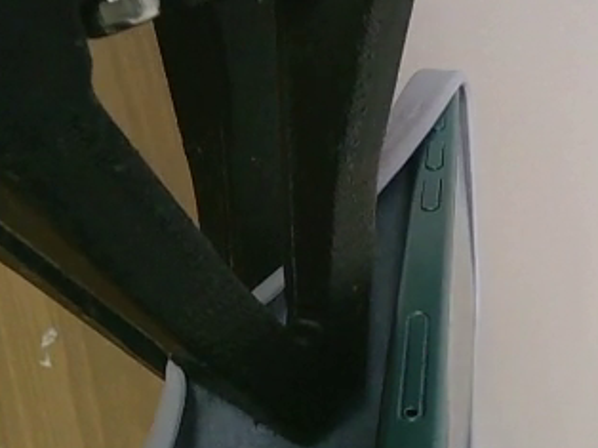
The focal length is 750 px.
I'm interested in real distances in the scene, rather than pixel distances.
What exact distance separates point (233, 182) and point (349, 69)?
0.100ft

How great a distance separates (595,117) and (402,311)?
0.401 metres

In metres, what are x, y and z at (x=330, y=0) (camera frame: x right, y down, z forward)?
(0.004, -0.026, 0.088)

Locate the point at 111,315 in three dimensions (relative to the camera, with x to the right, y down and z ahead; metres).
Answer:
(-0.023, 0.011, 0.096)

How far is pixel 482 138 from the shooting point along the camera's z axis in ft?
1.692

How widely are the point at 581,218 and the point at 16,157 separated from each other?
458 millimetres

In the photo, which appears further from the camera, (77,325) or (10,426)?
(77,325)

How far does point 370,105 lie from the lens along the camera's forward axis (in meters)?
0.092

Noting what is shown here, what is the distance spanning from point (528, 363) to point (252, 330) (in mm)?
454

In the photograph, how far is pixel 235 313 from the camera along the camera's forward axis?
3.44 inches

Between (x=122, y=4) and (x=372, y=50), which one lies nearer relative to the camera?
(x=122, y=4)

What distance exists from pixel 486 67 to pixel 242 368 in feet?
1.500

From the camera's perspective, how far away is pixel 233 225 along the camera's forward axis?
11.4 centimetres

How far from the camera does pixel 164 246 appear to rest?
0.076 m

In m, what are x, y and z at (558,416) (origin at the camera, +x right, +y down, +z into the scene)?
(0.179, 0.133, 0.491)

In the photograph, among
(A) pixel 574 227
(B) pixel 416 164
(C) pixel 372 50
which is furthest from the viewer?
(A) pixel 574 227

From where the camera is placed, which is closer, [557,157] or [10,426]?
[10,426]

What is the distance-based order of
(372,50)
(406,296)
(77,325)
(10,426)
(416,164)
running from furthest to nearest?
(77,325) → (10,426) → (416,164) → (406,296) → (372,50)

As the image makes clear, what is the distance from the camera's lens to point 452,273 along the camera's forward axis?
114 mm

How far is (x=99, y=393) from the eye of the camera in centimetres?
36.6

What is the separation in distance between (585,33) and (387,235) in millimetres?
392

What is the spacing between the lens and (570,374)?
19.02 inches

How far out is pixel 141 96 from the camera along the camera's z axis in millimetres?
446
